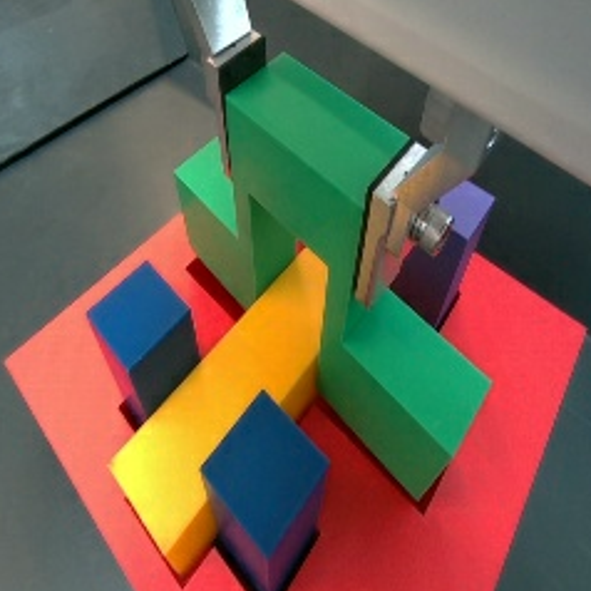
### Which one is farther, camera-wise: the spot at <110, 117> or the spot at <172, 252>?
spot at <110, 117>

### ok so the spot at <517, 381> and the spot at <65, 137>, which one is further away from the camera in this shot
spot at <65, 137>

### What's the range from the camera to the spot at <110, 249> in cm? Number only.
31.4

